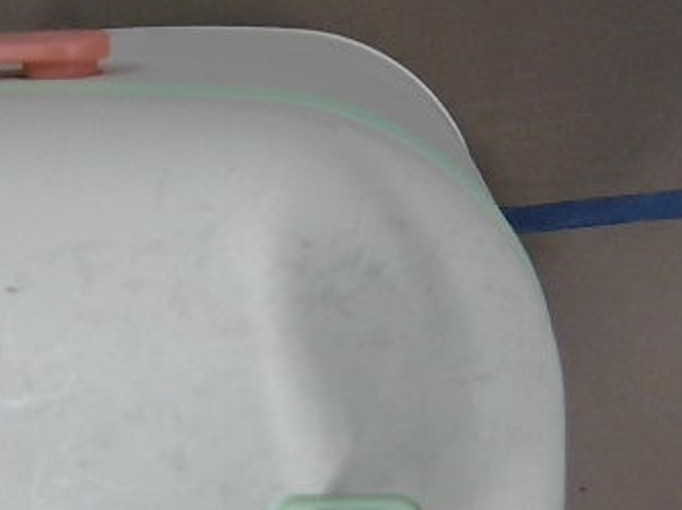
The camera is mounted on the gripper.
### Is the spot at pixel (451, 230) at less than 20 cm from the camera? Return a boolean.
true

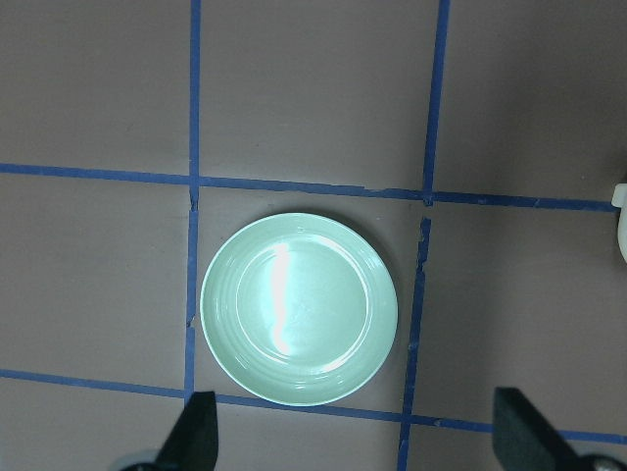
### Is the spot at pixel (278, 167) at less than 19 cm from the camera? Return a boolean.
false

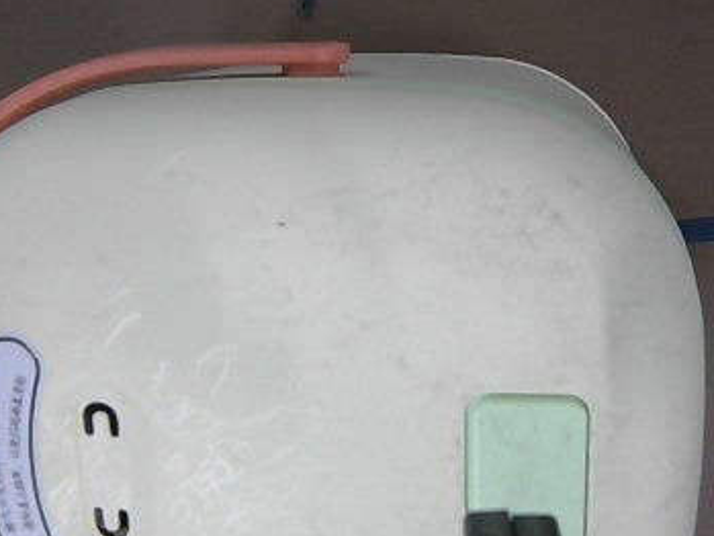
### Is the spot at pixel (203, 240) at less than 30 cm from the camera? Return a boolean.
true

